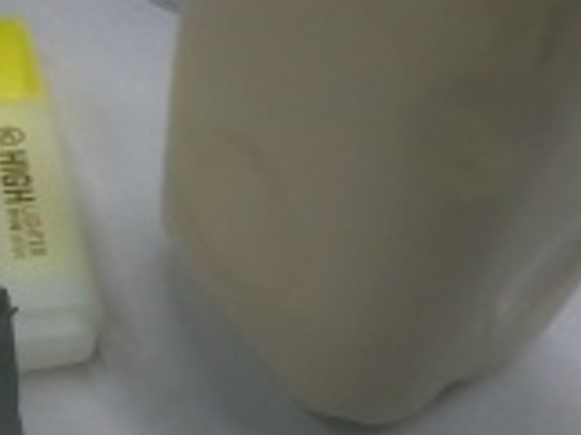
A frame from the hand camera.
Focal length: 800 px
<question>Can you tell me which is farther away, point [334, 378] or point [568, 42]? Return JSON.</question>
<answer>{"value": "point [334, 378]"}</answer>
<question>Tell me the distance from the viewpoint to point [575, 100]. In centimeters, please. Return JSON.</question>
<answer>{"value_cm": 11.0}</answer>
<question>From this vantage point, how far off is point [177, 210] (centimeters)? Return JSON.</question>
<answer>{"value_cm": 17.2}</answer>
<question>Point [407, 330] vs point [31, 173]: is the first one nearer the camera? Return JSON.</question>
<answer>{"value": true}</answer>
